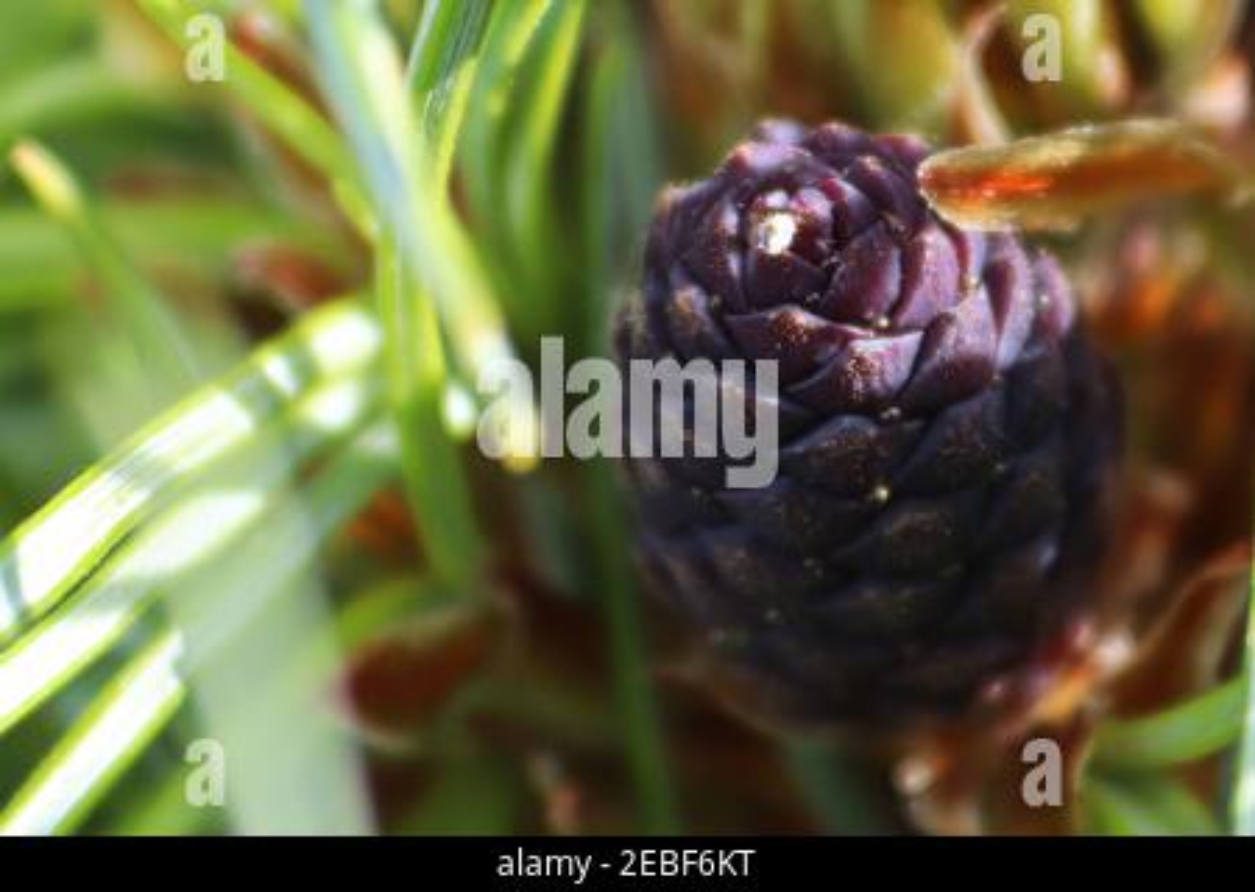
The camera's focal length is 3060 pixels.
camera to the pine cone at column 874, row 436 distance pls
Answer in inches. Answer in a sentence.
Its depth is about 3.7 inches.

What's the pine cone at column 874, row 436's width? Answer in inches. Answer in a sentence.
I'd say 0.6 inches.

